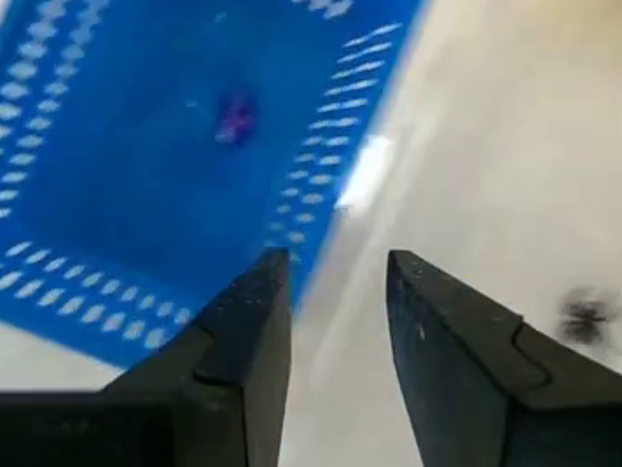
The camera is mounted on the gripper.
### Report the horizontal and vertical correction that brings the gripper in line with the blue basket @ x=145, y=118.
Left by 6.7 cm; up by 0.1 cm.

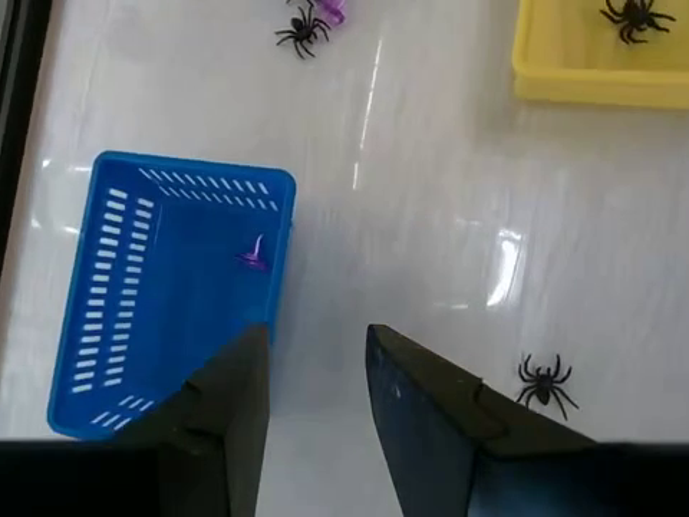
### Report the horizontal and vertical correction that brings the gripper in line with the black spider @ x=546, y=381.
Right by 13.0 cm; down by 8.4 cm.

